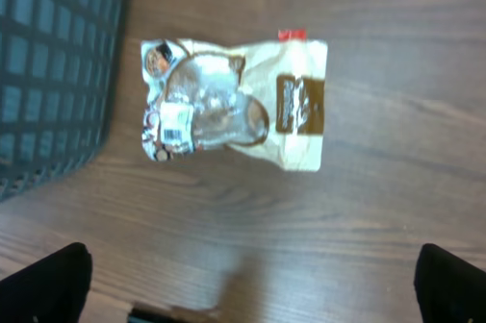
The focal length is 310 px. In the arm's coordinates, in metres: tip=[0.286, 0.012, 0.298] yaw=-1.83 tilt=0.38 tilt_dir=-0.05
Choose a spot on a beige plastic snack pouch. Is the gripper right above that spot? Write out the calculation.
Beige plastic snack pouch: pixel (236, 96)
Where the gripper would land: (268, 158)
Offset right in the picture: about -0.040 m
Offset up in the picture: about 0.075 m
Picture right, in the arm's axes = (cos(yaw), sin(yaw)) = (cos(-1.83), sin(-1.83)) = (-0.256, -0.967)
Picture up, in the arm's axes = (-sin(yaw), cos(yaw)) = (0.967, -0.256)
Move = offset right * picture right + offset up * picture up = -0.040 * (-0.256, -0.967) + 0.075 * (0.967, -0.256) = (0.083, 0.019) m
Goal = tip + move = (0.286, 0.012) + (0.083, 0.019) = (0.369, 0.031) m
Distance to move = sqrt(0.083^2 + 0.019^2) = 0.085 m
Lined up (within 0.02 m)? 0.085 >= 0.02, so no
